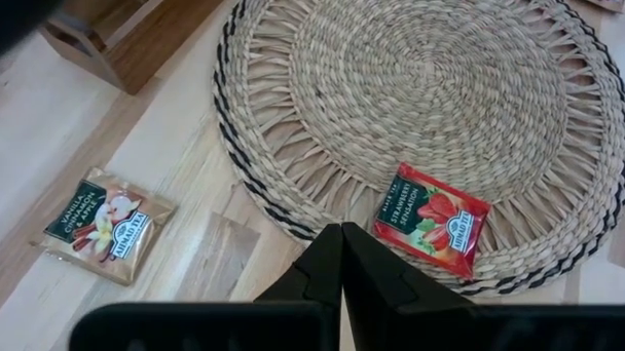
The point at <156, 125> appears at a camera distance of 0.27 m.
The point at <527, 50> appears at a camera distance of 0.32 m.
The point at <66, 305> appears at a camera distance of 0.21 m.
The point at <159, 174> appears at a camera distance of 0.25 m.
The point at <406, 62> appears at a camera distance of 0.30 m.
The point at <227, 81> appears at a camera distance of 0.28 m.
